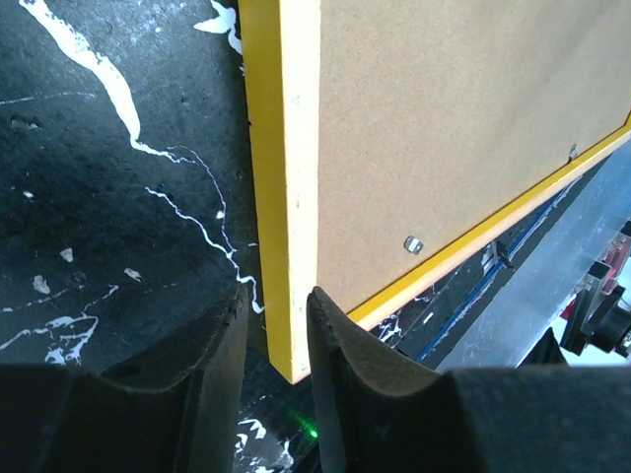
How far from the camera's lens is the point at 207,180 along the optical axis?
0.144 m

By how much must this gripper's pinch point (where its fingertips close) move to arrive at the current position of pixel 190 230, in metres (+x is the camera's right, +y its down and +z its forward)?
(-0.030, -0.021, 0.000)

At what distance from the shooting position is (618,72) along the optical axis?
0.349 meters

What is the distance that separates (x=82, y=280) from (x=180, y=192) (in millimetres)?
42

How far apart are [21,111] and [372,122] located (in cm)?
12.0

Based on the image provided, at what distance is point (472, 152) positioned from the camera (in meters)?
0.241

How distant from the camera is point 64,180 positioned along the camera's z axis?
0.111m

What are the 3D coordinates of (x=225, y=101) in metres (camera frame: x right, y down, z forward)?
(-0.029, -0.043, 0.134)

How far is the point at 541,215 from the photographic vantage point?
1.412 ft

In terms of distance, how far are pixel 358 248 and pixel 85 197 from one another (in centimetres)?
12.6

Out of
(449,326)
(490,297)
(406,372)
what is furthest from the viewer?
(490,297)

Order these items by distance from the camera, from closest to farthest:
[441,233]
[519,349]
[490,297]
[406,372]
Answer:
[406,372], [441,233], [490,297], [519,349]

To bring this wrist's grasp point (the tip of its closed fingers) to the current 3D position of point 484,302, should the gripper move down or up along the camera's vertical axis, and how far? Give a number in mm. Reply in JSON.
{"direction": "down", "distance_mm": 47}

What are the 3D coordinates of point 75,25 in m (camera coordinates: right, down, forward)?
(-0.057, -0.050, 0.097)

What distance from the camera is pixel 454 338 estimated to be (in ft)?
1.421

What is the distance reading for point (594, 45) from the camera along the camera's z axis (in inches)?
11.46

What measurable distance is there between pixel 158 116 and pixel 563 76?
26.3 centimetres

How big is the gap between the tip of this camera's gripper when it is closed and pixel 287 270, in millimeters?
20

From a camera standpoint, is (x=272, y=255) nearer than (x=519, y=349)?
Yes

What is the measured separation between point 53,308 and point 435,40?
17.2cm

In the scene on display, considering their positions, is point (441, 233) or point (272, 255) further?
point (441, 233)

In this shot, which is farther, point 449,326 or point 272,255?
point 449,326

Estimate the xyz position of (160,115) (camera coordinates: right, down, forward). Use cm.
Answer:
(-4.5, -3.5, 12.1)

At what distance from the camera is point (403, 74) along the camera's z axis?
17.1 cm

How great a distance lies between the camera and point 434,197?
0.235 meters

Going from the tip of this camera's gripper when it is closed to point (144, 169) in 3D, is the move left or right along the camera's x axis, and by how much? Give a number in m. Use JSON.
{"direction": "left", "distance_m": 0.038}

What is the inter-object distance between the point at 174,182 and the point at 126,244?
2.5 cm
